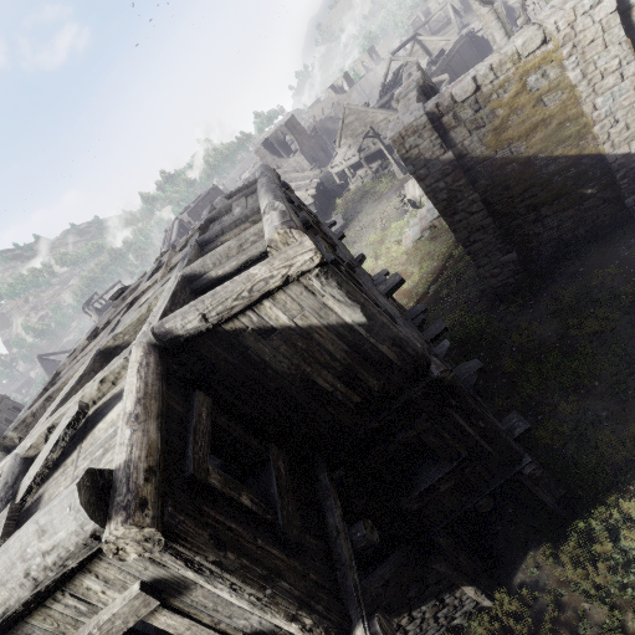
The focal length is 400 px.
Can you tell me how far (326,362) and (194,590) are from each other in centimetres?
286

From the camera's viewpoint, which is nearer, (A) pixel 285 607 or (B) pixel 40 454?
(A) pixel 285 607

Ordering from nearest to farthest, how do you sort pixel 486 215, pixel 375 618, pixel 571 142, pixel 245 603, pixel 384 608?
pixel 245 603 → pixel 375 618 → pixel 384 608 → pixel 571 142 → pixel 486 215

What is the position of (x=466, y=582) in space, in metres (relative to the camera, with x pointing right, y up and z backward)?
(2.79, -4.90, -7.58)

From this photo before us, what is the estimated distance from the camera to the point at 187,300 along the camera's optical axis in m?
6.43

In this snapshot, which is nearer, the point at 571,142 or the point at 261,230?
the point at 261,230

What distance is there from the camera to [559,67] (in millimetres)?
9974

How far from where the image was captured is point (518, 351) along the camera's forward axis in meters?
12.7

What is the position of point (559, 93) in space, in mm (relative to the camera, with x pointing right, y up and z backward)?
(6620, 6129, -10360)

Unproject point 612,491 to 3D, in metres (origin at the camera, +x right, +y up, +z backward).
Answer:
(5.51, -3.23, -7.44)

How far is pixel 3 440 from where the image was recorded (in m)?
7.97

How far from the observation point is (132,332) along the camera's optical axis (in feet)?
24.3

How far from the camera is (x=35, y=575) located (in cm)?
322

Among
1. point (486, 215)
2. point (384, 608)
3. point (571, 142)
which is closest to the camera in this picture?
point (384, 608)

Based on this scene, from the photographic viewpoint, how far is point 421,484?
6.75 meters

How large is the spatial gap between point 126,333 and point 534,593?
29.3 feet

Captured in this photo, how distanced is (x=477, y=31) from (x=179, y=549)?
56.2 metres

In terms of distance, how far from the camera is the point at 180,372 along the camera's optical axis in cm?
504

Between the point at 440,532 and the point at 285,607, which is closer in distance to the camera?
the point at 285,607

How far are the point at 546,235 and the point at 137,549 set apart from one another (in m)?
14.2

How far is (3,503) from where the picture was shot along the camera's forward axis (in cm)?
479

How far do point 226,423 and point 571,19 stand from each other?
467 inches

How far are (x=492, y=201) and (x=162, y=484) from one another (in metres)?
12.7
